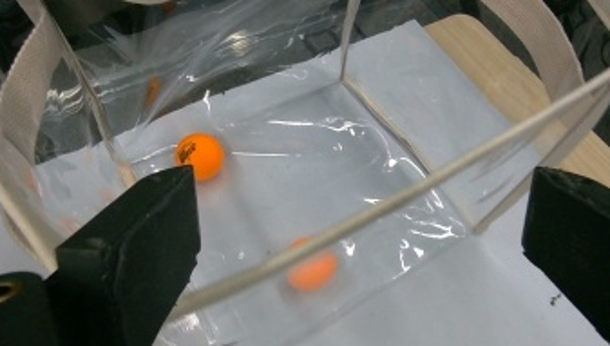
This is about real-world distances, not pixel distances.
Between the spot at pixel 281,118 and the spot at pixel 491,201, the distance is 20.8 centimetres.
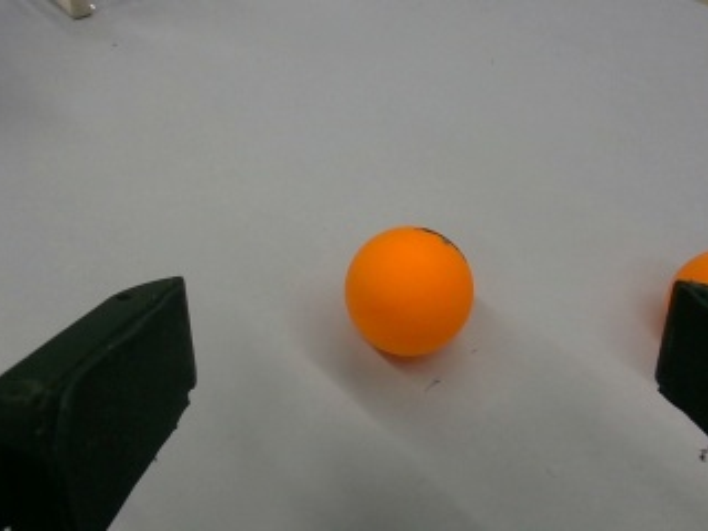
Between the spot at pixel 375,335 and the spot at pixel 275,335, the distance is 4.0 centimetres.
